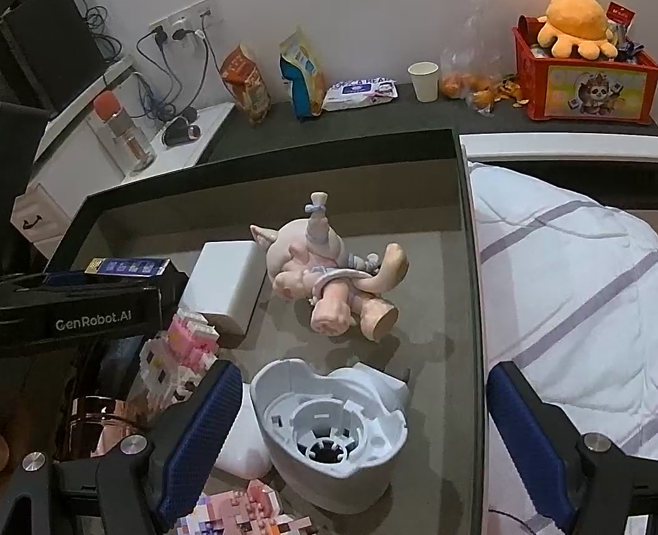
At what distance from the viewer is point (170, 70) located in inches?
40.42

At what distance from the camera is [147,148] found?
1.000 meters

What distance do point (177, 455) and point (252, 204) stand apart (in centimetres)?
18.8

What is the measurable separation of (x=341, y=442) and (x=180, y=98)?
1.266m

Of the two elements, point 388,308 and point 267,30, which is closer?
point 388,308

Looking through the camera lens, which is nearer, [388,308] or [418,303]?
[388,308]

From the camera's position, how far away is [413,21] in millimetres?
809

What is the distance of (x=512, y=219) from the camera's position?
20.5 centimetres

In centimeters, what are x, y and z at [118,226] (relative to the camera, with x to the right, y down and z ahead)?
(-17.4, -3.3, 28.2)

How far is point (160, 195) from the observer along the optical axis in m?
0.252

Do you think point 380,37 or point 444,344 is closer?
point 444,344

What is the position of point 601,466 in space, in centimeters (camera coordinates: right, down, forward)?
(5.6, 4.2, 5.7)

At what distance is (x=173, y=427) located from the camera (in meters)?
0.083

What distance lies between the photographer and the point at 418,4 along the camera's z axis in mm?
768

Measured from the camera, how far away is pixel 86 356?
0.202 m

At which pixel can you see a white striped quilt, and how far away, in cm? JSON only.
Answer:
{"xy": [606, 314], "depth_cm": 15.1}

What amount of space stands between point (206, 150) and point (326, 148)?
0.883m
